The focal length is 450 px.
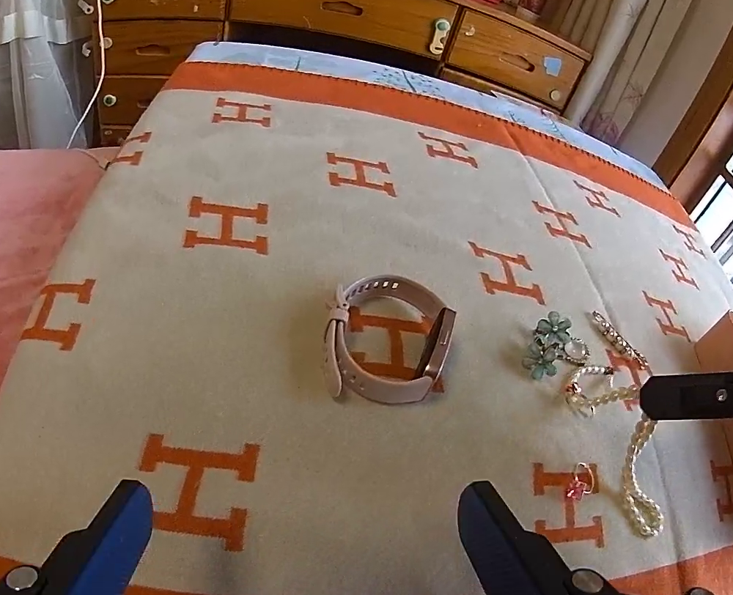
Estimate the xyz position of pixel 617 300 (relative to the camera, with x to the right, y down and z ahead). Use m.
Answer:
(0.192, -0.005, 0.307)

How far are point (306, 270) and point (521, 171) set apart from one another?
25.9cm

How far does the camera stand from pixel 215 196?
25.7cm

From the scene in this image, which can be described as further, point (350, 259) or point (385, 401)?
point (350, 259)

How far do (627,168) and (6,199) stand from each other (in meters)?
0.778

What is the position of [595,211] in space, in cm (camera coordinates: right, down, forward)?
(22.3, -9.0, 39.4)

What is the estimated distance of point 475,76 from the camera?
96.6cm

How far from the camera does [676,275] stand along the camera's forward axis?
381 mm

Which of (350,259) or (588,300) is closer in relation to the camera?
(350,259)

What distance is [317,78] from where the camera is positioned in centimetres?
41.6

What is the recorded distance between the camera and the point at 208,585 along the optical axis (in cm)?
12.6

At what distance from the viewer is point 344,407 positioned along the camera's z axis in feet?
0.619

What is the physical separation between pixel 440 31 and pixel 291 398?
0.981 m

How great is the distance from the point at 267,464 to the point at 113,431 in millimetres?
64

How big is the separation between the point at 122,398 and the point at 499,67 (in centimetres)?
106.8

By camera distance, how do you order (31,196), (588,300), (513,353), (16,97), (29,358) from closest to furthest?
(29,358), (513,353), (588,300), (31,196), (16,97)

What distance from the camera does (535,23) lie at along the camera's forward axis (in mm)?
913

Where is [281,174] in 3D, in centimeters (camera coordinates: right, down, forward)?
(-5.3, -8.3, 28.7)

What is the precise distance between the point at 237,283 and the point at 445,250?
13.0 cm

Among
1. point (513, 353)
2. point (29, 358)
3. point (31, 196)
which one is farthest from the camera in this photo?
point (31, 196)

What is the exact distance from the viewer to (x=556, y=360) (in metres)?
0.242

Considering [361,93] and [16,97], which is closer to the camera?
[361,93]

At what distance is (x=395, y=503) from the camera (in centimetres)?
16.6
